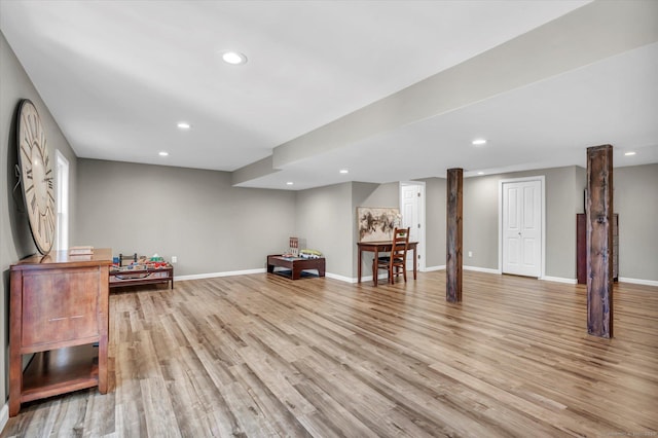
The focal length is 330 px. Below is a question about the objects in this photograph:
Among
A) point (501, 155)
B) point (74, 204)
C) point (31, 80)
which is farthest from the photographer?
point (74, 204)

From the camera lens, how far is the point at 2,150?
1901mm

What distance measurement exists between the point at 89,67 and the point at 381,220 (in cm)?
553

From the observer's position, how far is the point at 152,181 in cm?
641

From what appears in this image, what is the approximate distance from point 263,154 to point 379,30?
3.71 m

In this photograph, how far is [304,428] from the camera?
189cm

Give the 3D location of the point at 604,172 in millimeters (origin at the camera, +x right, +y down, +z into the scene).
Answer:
(2872, -488, 3406)

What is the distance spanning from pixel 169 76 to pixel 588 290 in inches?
177

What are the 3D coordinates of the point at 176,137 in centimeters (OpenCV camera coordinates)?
(-203, -109, 434)

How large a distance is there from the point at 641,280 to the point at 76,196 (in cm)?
1020

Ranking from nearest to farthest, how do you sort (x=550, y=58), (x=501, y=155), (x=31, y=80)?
1. (x=550, y=58)
2. (x=31, y=80)
3. (x=501, y=155)

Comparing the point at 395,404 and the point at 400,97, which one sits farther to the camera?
the point at 400,97

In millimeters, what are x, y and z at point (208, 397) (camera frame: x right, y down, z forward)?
(-820, 1211, 2215)

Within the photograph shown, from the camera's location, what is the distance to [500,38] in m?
2.01

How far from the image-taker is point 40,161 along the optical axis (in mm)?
2607

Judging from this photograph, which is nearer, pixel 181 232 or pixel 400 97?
pixel 400 97

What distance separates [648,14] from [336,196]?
217 inches

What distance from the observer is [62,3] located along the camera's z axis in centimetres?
170

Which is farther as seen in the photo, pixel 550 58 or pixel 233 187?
pixel 233 187

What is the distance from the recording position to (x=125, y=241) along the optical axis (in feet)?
20.2

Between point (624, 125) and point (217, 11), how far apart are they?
3.37 m

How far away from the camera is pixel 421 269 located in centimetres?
759

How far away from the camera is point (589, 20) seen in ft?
5.69
